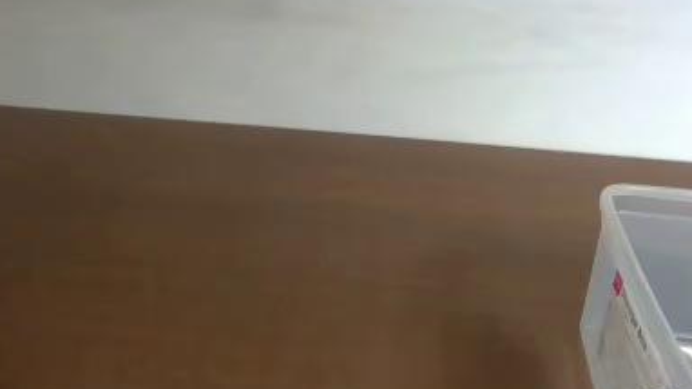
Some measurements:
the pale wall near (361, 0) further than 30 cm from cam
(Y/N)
Y
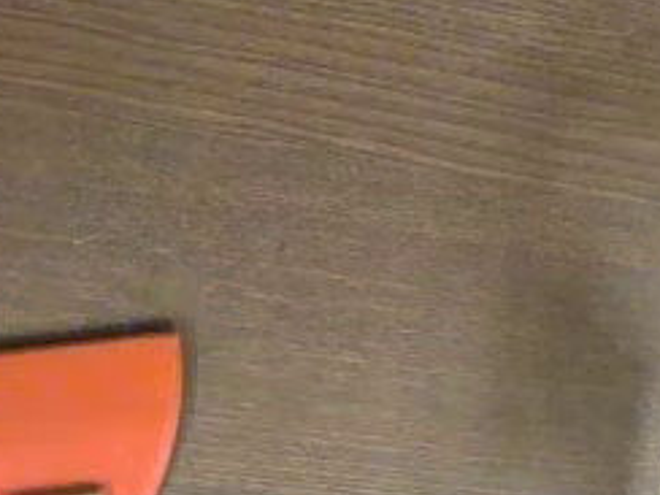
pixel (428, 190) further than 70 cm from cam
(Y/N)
N
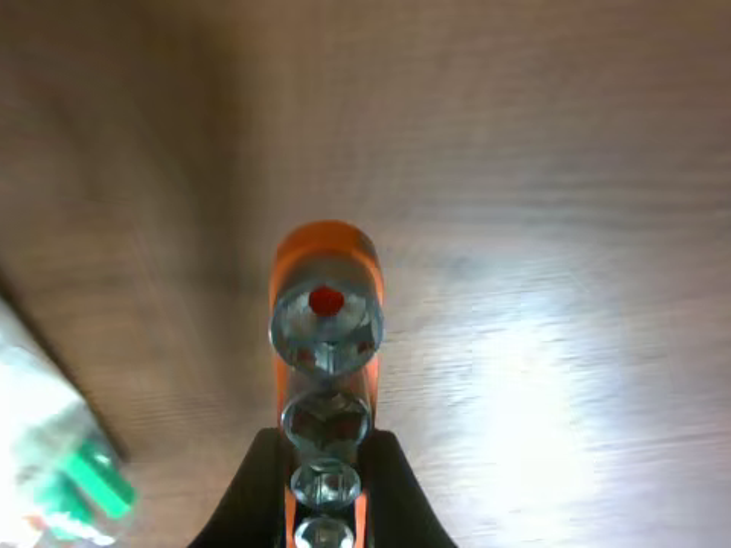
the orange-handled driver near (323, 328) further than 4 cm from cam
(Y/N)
Y
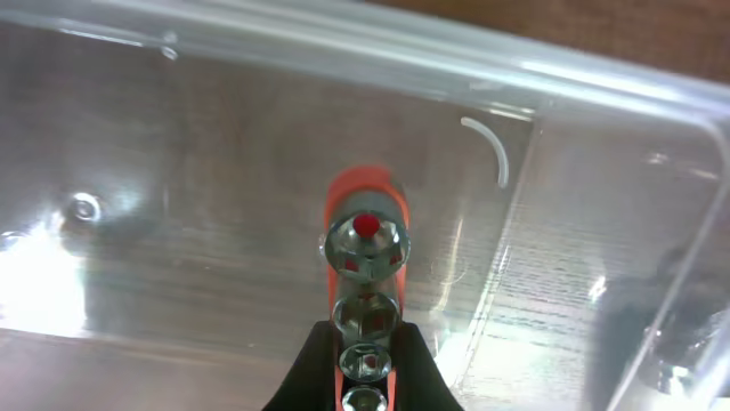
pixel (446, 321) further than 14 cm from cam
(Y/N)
Y
